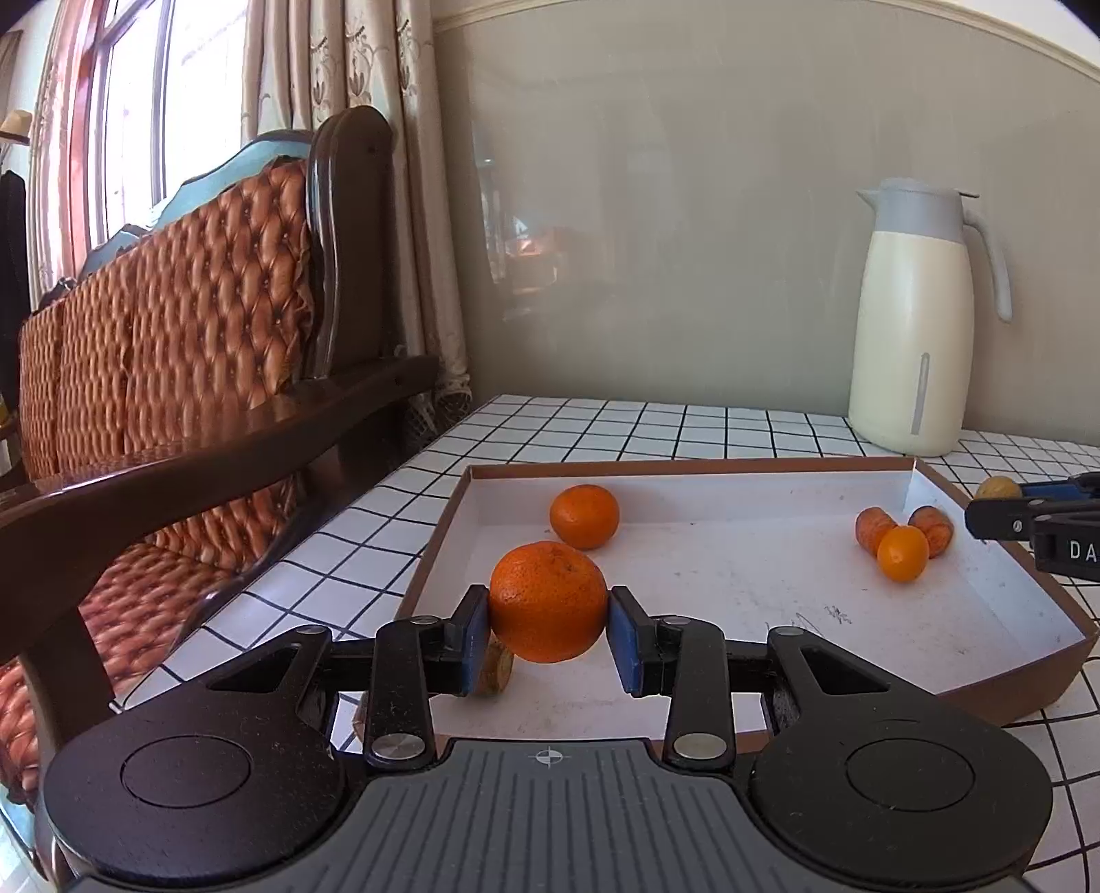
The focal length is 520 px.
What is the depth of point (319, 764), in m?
0.053
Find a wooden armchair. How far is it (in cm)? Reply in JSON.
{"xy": [212, 382], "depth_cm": 56.0}
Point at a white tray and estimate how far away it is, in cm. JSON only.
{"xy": [746, 547], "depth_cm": 31.0}
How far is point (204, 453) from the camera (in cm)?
31.9
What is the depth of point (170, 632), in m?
0.453
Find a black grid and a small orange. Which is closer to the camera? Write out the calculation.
Black grid: at (345, 578), depth ≈ 31.0 cm
Small orange: at (548, 593), depth ≈ 13.8 cm
Depths: 13.8 < 31.0
Closer: small orange
